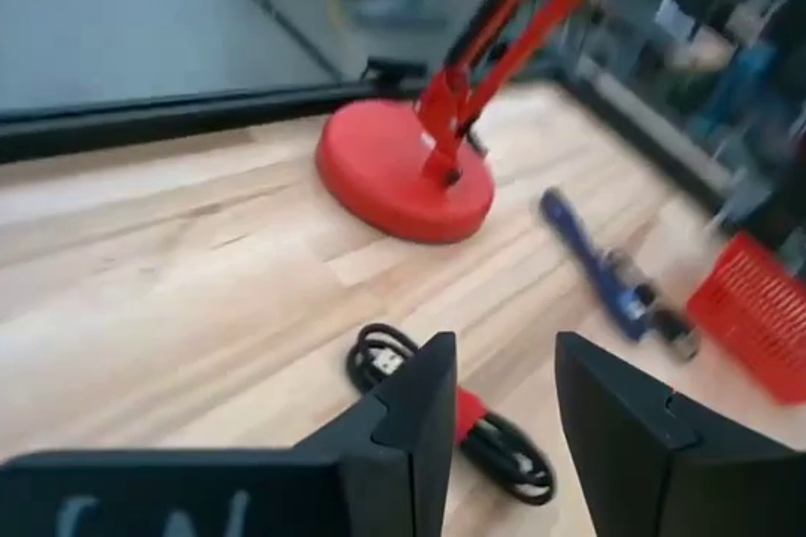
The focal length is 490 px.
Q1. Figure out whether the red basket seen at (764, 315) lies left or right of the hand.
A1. Right

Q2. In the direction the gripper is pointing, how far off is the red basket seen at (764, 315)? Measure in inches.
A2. 11.4 inches

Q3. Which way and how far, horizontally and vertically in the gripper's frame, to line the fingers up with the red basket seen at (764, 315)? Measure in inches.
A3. Right 10.0 inches; down 4.9 inches

